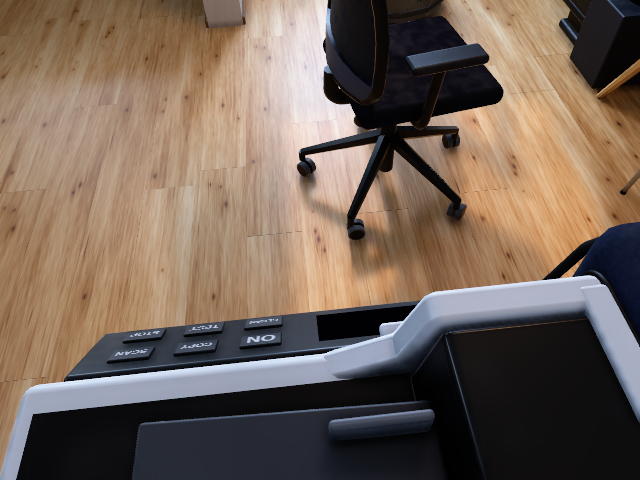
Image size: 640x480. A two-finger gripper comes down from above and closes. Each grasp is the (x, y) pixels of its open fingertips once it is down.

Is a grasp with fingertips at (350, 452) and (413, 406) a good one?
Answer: No

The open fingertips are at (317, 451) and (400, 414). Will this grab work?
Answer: No

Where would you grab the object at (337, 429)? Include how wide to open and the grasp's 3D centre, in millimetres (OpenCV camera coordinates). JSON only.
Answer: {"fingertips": [[373, 405], [381, 454]], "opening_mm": 30, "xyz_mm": [36, 119, 315]}

